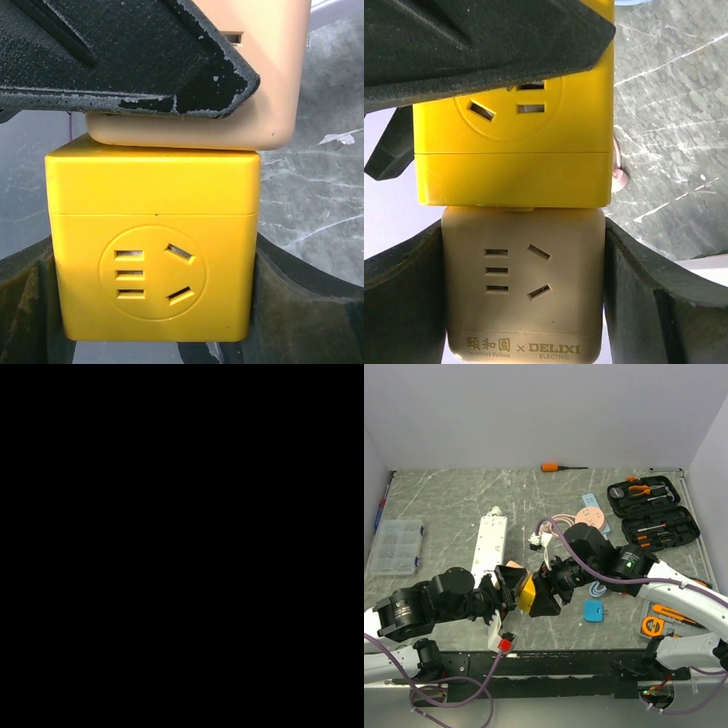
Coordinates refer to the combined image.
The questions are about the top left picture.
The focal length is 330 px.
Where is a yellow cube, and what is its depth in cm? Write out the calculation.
Location: (152, 299)
Opposite edges: (53, 237), (255, 240)
Apparent span = √((255 − 53)² + (240 − 237)²) = 202 px
Actual span ≈ 5.7 cm
Distance = focal length × actual span / apparent span = 330 × 5.7 / 202 = 9.3 cm
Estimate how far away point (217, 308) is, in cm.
9.7
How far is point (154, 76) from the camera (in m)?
0.07
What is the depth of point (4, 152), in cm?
57.3
